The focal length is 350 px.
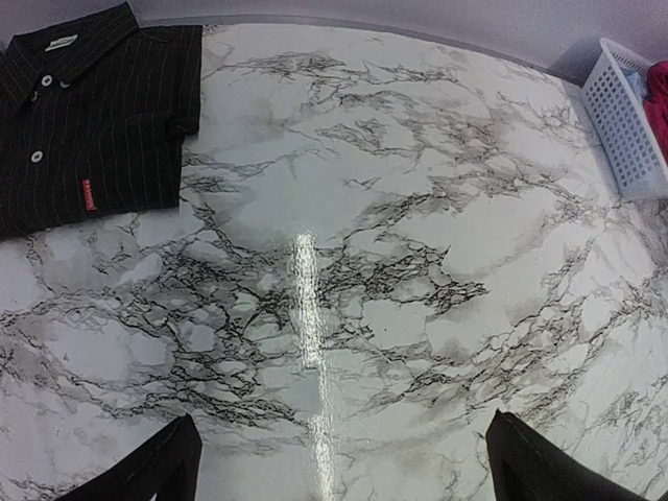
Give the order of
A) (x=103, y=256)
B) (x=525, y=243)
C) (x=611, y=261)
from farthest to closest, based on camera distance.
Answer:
(x=611, y=261) → (x=525, y=243) → (x=103, y=256)

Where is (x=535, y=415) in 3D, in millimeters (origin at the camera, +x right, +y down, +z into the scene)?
(197, 160, 294)

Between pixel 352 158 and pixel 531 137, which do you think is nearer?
pixel 352 158

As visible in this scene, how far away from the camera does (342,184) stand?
1.005ft

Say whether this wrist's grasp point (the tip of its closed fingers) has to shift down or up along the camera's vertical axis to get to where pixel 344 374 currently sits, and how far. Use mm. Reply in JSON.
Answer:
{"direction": "down", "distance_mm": 39}

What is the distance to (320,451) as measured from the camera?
24.8cm

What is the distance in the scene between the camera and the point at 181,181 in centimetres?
27.4

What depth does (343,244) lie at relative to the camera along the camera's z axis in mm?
293

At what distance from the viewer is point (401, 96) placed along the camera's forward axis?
13.69 inches

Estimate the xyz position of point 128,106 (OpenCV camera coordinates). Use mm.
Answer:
(-187, -133, 253)

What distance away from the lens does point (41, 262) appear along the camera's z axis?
230 millimetres

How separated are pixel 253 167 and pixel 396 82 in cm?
18.7

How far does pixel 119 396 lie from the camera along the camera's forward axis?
0.736 ft

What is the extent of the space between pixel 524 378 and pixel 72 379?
1.336ft

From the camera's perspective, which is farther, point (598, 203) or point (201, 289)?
point (598, 203)

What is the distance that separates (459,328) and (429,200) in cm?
12.1

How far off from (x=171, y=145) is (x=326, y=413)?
251 mm

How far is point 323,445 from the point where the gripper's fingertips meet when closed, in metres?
0.18

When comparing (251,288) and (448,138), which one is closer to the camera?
(251,288)

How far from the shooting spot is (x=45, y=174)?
213mm

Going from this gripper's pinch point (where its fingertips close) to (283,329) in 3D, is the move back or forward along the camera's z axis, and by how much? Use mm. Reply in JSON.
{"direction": "forward", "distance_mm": 173}

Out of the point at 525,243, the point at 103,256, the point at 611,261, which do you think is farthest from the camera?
the point at 611,261

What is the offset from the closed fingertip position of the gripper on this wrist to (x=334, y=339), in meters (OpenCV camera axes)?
(-0.006, 0.012, 0.180)

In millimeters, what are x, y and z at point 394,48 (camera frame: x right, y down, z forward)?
(64, -249, 366)

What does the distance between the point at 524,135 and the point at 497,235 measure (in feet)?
0.51

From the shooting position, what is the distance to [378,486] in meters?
0.25

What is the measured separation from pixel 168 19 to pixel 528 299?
508 mm
